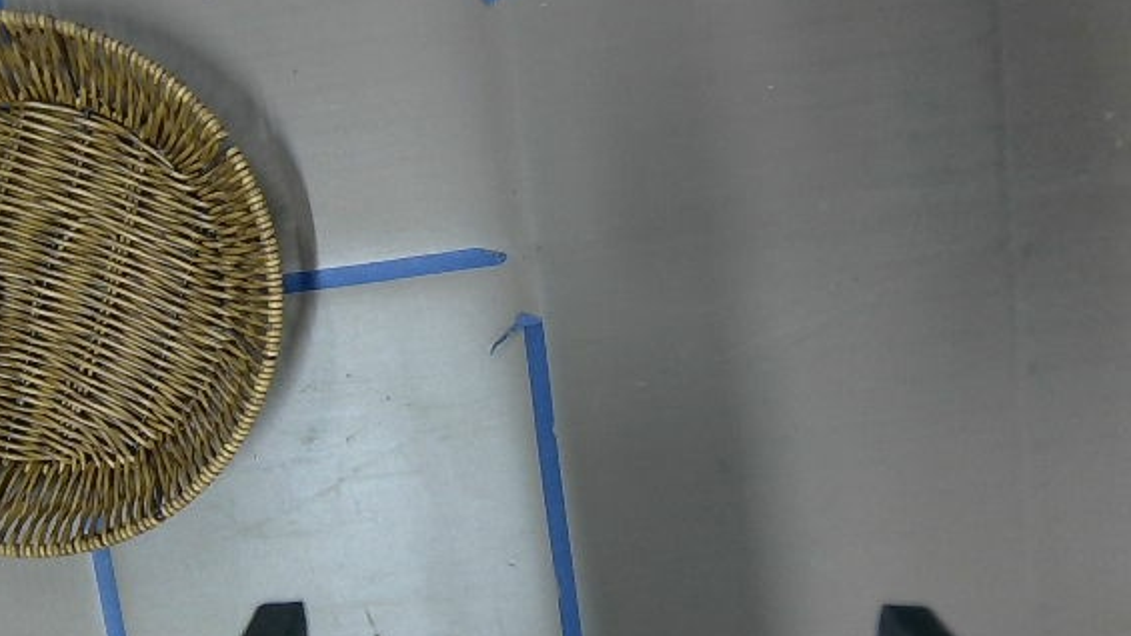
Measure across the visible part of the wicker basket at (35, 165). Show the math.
Real size ≈ 24.6 cm
Edge pixels: (66, 23), (66, 553)
Apparent size = 553 - 23 = 530 px
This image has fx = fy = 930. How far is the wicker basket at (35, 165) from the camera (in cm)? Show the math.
Depth = focal length · real size / apparent size = 930 · 24.6 / 530 = 43.2 cm
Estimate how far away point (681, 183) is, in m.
0.451
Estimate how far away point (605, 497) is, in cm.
47.0
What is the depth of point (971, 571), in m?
0.472
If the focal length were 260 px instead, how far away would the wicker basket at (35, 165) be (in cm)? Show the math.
Depth = focal length · real size / apparent size = 260 · 24.6 / 530 = 12.1 cm
